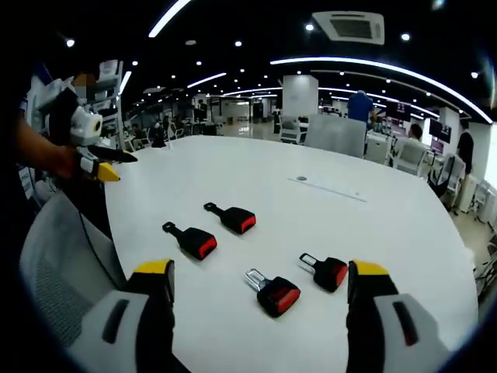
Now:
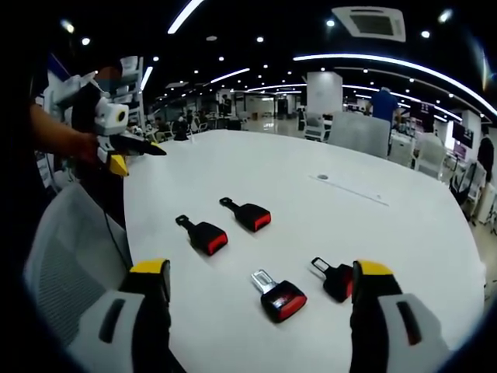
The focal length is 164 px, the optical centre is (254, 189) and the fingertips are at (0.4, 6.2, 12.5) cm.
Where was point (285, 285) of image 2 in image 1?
[278, 281]
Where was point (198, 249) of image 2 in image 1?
[188, 254]
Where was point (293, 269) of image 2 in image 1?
[283, 265]
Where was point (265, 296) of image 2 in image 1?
[260, 293]
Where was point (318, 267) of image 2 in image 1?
[306, 262]
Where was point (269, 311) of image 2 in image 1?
[267, 307]
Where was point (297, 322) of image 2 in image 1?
[293, 314]
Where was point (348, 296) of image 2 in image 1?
[338, 286]
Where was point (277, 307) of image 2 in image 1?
[274, 303]
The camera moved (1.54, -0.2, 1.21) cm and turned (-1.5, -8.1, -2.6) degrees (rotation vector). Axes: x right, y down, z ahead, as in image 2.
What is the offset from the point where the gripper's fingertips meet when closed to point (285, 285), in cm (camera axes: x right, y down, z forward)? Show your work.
In image 1: (278, 281)
Lens distortion: too large to triangulate
Depth by eye ≈ 19.1 cm
Right of the camera ≈ 4.1 cm
Down from the camera ≈ 12.9 cm
From the fingertips = (right, down, depth) - fingertips = (4.1, 12.9, 19.1) - (0.4, 6.2, 12.5) = (3.7, 6.7, 6.6) cm
Would the fingertips close on that exact spot? no
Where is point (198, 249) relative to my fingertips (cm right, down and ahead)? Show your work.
In image 1: (188, 254)
Lens distortion: too large to triangulate
Depth by eye ≈ 28.3 cm
Right of the camera ≈ -10.7 cm
Down from the camera ≈ 11.4 cm
From the fingertips = (right, down, depth) - fingertips = (-10.7, 11.4, 28.3) - (0.4, 6.2, 12.5) = (-11.1, 5.2, 15.8) cm
Would the fingertips close on that exact spot? no
